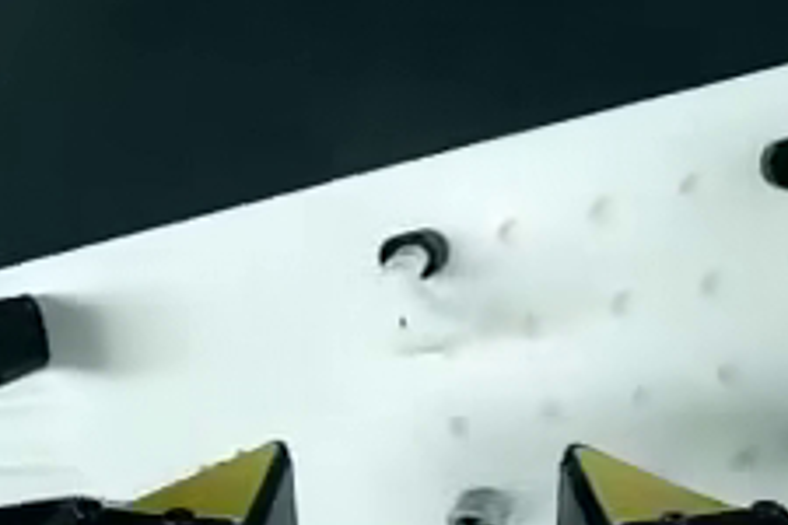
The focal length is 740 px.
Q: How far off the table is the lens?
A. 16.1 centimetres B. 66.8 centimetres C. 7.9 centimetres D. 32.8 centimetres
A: A.
